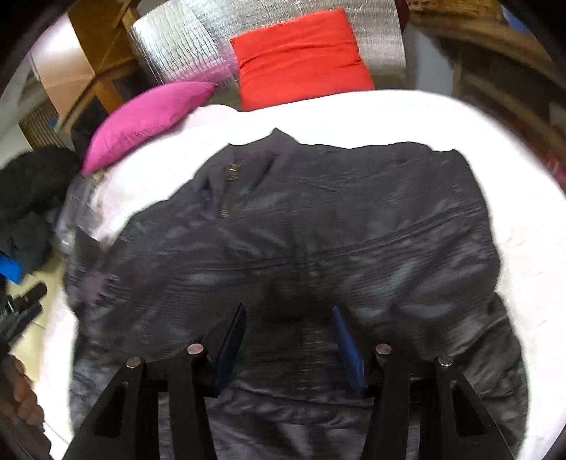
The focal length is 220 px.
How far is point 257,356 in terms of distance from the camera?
0.379ft

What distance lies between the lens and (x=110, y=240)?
34.1 cm

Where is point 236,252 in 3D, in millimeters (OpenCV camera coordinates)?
(-38, 3, 166)

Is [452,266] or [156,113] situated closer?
[452,266]

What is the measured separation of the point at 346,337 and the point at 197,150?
424 millimetres

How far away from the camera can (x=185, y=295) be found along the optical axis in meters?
0.158

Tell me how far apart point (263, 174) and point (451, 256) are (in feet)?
0.607

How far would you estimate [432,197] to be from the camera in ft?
0.411

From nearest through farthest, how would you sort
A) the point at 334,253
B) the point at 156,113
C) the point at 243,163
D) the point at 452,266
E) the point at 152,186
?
the point at 452,266
the point at 334,253
the point at 243,163
the point at 156,113
the point at 152,186

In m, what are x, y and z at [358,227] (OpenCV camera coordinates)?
(0.048, -0.014, 0.139)

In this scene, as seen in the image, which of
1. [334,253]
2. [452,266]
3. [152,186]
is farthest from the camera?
[152,186]

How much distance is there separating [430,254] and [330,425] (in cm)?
11.0

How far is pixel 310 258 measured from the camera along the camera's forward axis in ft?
0.461

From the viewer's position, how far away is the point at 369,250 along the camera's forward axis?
0.127 m

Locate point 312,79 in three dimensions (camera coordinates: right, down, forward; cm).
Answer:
(6.6, -41.8, 41.5)

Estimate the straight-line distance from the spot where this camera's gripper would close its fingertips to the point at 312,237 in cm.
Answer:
5.1

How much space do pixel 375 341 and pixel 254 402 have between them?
2.98 inches

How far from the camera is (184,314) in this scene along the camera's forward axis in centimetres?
14.9

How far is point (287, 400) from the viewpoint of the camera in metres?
0.095

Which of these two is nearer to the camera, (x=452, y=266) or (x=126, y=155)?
(x=452, y=266)

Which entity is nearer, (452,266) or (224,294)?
(452,266)

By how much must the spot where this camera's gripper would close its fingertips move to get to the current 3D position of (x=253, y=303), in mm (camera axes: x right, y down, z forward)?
(-22, -1, 7)

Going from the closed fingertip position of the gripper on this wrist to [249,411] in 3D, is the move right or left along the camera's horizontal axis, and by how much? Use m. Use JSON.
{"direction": "left", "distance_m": 0.022}

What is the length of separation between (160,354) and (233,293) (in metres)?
0.080

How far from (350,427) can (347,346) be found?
4.9 cm

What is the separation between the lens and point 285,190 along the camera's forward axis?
190mm

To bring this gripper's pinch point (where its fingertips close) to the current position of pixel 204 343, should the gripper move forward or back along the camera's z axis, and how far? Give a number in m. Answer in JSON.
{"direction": "back", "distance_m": 0.051}
